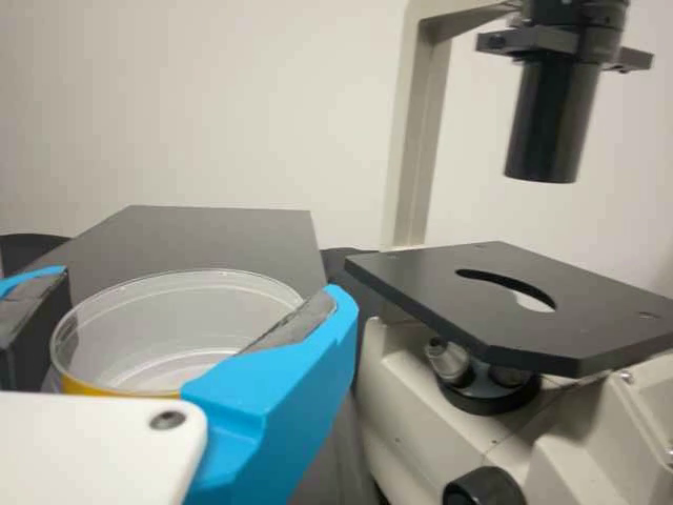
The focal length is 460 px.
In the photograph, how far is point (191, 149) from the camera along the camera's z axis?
3.247 ft

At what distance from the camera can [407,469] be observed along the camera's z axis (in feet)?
1.208

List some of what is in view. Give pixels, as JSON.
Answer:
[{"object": "clear lid", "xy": [179, 315]}]

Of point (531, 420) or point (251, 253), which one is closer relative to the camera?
point (531, 420)

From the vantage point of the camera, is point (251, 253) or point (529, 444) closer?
point (529, 444)

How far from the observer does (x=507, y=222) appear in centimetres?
110.3

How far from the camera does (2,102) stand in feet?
3.053

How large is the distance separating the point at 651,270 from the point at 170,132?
3.952ft

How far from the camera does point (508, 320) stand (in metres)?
0.272

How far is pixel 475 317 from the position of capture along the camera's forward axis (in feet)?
0.892

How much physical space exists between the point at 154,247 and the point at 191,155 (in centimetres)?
59.2

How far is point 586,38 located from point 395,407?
287 millimetres

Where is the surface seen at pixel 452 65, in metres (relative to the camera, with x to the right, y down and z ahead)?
(0.248, -0.400, 0.993)

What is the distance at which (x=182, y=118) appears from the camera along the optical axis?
969 millimetres

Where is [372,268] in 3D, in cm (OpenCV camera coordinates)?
(2.7, 1.3, 34.6)

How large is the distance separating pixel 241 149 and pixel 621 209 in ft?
2.974

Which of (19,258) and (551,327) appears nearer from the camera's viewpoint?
(551,327)

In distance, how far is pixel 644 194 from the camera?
3.616 ft
